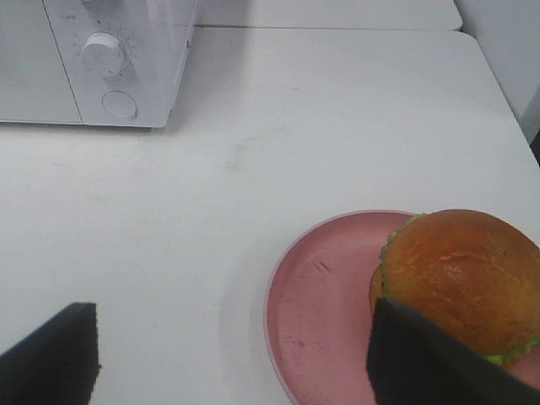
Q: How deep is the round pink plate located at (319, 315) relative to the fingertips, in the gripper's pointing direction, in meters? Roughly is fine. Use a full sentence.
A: Moving straight along its axis, the tool tip reaches the level of the round pink plate located at (319, 315) after 0.23 m.
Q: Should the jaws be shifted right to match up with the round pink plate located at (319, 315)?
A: Yes.
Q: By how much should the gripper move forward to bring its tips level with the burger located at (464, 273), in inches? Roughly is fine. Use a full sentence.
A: Projected onto the approach axis, the distance from the fingertips to the burger located at (464, 273) comes to 6 in.
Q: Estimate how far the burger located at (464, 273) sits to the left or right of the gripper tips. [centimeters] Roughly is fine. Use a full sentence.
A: The lateral shift required before the jaws line up with the burger located at (464, 273) is 14 cm right.
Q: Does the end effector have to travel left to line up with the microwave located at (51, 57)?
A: Yes.
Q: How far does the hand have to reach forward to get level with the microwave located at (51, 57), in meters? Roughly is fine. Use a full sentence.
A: The forward distance from the fingertips along the gripper's axis to the microwave located at (51, 57) is 0.39 m.
